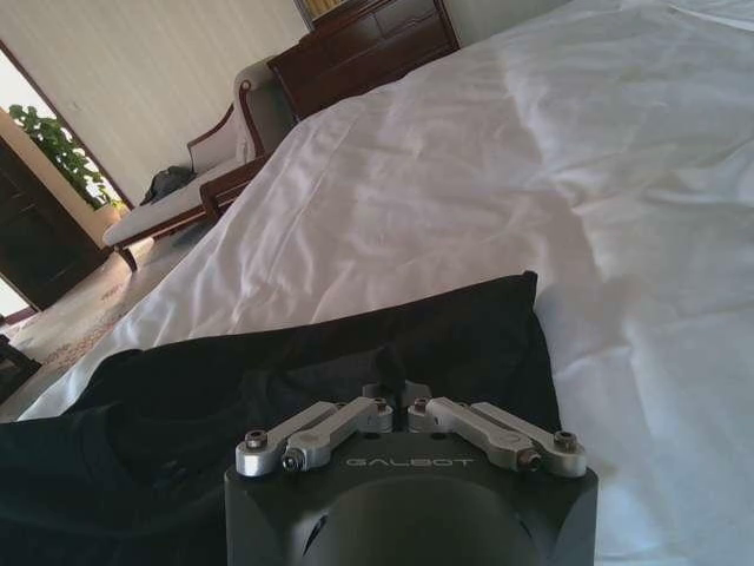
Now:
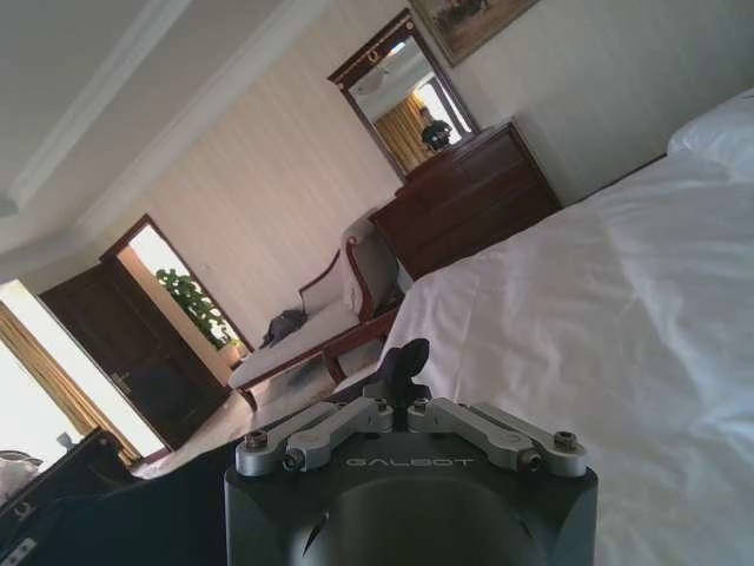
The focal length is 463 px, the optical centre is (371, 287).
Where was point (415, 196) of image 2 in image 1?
[320, 43]
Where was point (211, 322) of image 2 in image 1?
[86, 178]
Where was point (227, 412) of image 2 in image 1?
[104, 273]
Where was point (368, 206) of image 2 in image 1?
[268, 51]
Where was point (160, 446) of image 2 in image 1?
[24, 306]
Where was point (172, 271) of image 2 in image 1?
[31, 110]
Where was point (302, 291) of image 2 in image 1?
[190, 146]
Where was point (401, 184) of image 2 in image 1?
[307, 30]
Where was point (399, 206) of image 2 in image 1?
[302, 53]
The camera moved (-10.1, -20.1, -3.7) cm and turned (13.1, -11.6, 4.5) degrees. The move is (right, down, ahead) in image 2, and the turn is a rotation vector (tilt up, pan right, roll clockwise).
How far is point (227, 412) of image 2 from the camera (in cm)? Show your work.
Same point in image 1: (104, 273)
Lens distortion: small
Corrected for the turn = (104, 273) rotated by (-13.1, 11.6, -4.5) degrees = (217, 393)
Disparity in y = 393 - 412 = -19 px
Pixels from centre = 393 - 287 = 106 px
Depth = (focal length * move down - pixels from centre * move ahead) / disparity = (463 * (-20.1) - 106 * (-3.7)) / (-19) = (-9306.3 - (-392.2)) / (-19) = -8914.1 / (-19) = 469.2 cm
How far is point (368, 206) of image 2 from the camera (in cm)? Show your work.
Same point in image 1: (268, 51)
Lens distortion: small
Corrected for the turn = (268, 51) rotated by (-13.1, 11.6, -4.5) degrees = (356, 181)
Disparity in y = 181 - 206 = -25 px
Pixels from centre = 181 - 287 = -106 px
Depth = (focal length * move down - pixels from centre * move ahead) / disparity = (463 * (-20.1) - (-106) * (-3.7)) / (-25) = (-9306.3 - 392.2) / (-25) = -9698.5 / (-25) = 387.9 cm
